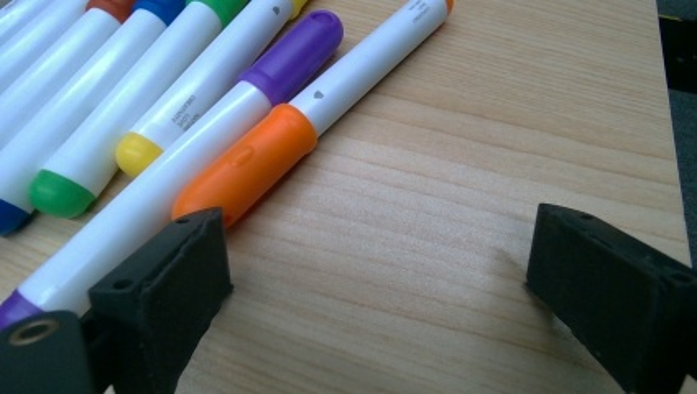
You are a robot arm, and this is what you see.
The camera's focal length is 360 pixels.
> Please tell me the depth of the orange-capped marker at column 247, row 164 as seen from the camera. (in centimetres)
Roughly 10.1 cm from the viewpoint.
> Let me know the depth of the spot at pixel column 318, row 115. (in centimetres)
11.3 cm.
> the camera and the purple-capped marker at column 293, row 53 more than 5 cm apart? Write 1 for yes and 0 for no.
1
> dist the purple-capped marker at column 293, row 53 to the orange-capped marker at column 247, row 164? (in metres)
My estimate is 0.047 m.
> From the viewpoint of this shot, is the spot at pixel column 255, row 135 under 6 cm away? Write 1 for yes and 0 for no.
0
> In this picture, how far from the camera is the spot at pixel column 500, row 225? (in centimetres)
10.7 cm or so.
